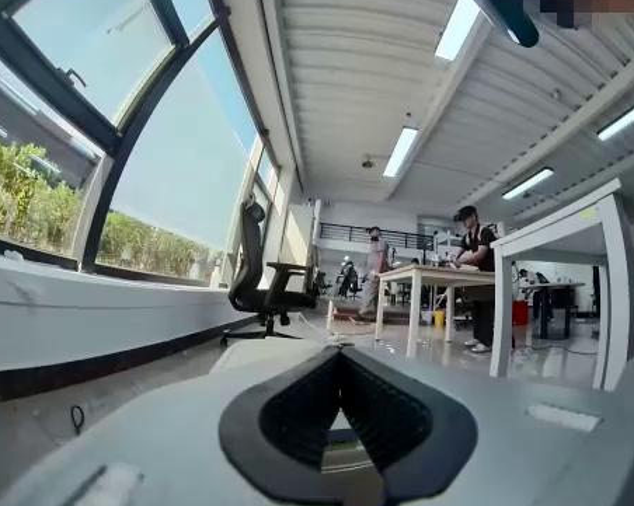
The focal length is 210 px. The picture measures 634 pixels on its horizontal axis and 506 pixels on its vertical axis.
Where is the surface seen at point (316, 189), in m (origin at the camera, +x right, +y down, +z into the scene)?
(-0.026, -1.392, 4.569)

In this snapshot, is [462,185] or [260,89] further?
[462,185]

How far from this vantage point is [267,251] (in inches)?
127.92

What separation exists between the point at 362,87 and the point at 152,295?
2755 millimetres

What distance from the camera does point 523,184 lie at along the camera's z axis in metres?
2.48

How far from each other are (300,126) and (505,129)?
9.745 feet

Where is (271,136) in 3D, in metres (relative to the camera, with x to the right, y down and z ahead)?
(-0.682, -1.676, 2.828)

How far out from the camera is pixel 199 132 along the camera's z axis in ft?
4.98

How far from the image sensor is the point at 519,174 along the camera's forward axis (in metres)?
2.61

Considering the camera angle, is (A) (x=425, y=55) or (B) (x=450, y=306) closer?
(A) (x=425, y=55)

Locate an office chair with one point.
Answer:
(260,285)

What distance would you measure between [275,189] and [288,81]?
5.675 feet

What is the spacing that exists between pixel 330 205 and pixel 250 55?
11.723 ft

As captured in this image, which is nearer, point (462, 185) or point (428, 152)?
point (428, 152)

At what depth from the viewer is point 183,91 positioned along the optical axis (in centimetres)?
117.9

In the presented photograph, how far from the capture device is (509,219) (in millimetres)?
3993

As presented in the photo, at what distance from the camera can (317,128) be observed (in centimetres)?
288.5

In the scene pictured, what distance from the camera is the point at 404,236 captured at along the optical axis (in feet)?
15.21
